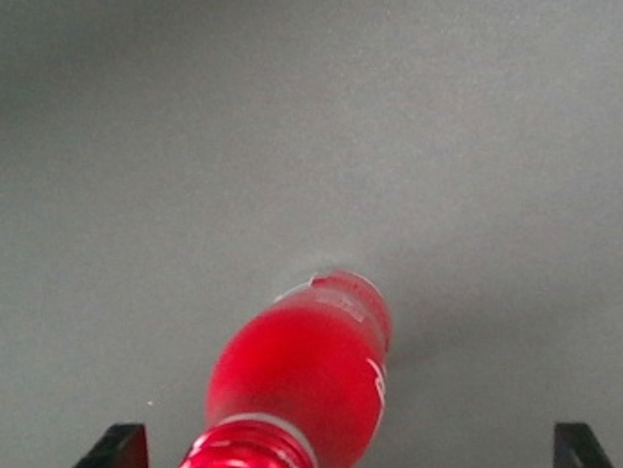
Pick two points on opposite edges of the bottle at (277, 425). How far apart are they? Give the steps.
True size ≈ 4.0 cm
Endpoints: (208, 391), (352, 463)
Size in pixels = √((352 - 208)² + (463 - 391)²) = 161 px
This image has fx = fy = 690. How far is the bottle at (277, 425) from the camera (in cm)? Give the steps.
Distance = focal length × true size / size in pixels = 690 × 4.0 / 161 = 17.1 cm
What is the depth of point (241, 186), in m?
0.306
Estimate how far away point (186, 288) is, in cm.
30.7
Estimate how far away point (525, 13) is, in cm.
30.3
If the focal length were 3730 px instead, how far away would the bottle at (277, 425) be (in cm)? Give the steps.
Distance = focal length × true size / size in pixels = 3730 × 4.0 / 161 = 92.7 cm
